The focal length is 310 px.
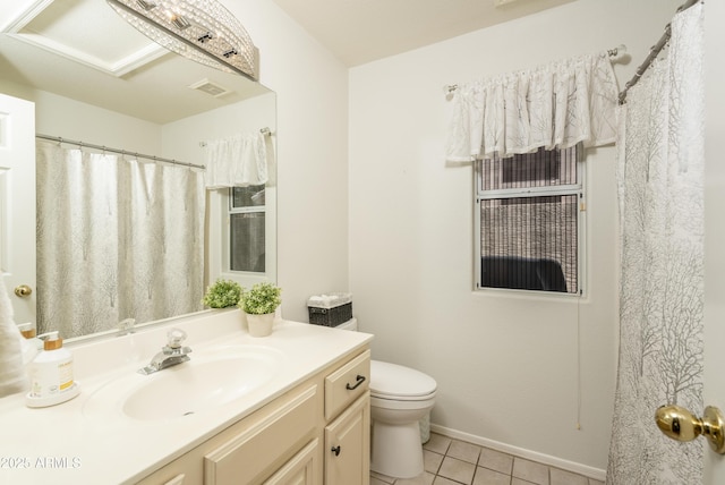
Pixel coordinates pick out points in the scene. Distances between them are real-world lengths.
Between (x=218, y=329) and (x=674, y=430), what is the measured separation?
136 cm

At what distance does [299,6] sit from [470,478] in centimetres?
259

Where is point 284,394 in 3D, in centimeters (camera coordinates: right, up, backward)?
(-22, -43, -88)

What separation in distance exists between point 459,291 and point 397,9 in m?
1.59

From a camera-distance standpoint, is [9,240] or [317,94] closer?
[9,240]

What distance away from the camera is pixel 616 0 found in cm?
152

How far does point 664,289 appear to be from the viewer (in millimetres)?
878

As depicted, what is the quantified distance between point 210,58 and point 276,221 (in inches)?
29.6

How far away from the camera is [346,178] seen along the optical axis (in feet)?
7.25

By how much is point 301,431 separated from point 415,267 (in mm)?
1286

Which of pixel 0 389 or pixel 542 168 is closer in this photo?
pixel 0 389

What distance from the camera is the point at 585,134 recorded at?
151cm

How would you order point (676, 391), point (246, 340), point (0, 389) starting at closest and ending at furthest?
point (0, 389)
point (676, 391)
point (246, 340)

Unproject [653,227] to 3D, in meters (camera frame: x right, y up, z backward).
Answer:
(0.92, 0.05, -0.99)

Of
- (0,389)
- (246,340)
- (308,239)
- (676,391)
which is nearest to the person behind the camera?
(0,389)

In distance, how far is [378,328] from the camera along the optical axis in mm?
2150

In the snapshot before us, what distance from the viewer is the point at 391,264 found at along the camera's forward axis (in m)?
2.11

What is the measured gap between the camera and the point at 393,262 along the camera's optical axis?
2.10 metres

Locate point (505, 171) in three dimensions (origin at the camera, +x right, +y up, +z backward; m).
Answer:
(0.84, 0.41, -1.83)

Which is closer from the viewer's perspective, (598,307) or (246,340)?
(246,340)

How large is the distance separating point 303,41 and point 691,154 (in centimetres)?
180

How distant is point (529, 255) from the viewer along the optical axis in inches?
70.2

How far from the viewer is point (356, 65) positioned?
219cm
